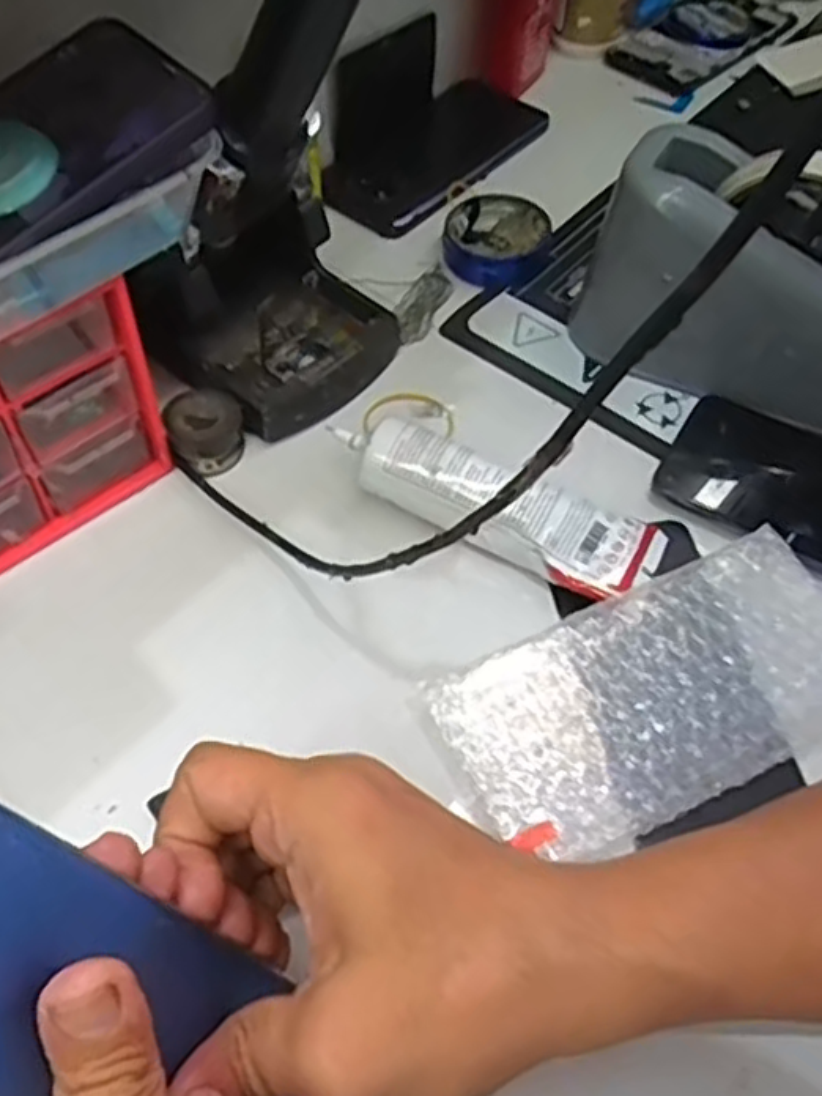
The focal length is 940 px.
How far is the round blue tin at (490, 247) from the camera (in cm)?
54.9
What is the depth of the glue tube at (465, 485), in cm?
43.2
